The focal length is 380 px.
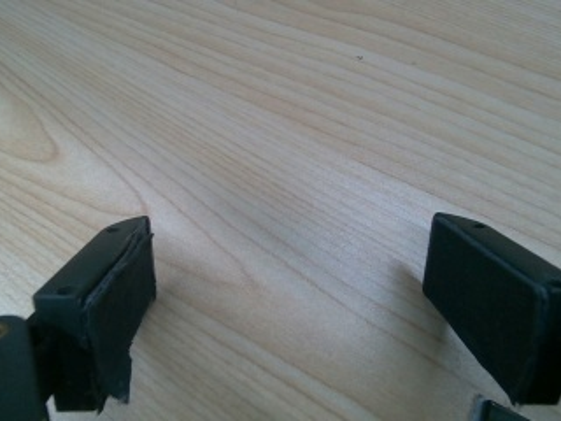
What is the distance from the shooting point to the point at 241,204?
11.9 centimetres

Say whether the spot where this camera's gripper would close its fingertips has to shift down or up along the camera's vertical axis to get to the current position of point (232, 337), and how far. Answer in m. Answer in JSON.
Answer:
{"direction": "down", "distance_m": 0.027}

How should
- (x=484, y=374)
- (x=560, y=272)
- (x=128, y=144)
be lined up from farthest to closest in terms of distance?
(x=128, y=144)
(x=484, y=374)
(x=560, y=272)

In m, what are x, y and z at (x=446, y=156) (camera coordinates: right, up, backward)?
(0.055, 0.018, -0.130)

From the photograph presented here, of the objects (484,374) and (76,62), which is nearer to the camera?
(484,374)

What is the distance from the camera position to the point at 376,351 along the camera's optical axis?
0.334ft

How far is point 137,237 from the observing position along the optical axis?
82mm

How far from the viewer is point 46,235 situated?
0.111 m

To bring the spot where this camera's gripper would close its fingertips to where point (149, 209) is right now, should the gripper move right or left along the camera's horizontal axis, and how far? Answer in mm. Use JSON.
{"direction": "left", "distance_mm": 43}

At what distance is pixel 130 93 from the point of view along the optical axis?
5.44 inches

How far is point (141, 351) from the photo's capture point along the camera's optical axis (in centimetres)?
9.9

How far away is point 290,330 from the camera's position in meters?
0.103

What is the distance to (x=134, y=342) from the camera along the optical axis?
100 mm

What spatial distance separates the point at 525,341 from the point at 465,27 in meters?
0.144

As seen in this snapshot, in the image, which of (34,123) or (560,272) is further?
(34,123)

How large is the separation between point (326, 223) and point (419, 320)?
1.46 inches

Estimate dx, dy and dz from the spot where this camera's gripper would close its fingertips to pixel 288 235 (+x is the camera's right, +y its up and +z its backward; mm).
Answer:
(0, -1, -2)

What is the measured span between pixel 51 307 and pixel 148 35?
0.430 ft

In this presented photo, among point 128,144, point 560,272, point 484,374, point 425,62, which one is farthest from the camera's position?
point 425,62

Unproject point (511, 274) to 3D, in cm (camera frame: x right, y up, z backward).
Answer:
(4.0, -1.1, -6.8)

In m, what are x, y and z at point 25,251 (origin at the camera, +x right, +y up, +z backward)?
(-0.076, -0.012, -0.109)

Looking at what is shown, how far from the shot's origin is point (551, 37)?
0.162m

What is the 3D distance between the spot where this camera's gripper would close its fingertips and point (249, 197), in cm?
1.8

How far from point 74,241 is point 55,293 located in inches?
2.31

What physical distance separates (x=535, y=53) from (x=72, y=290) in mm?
183

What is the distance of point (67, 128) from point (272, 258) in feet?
0.283

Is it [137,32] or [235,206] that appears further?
[137,32]
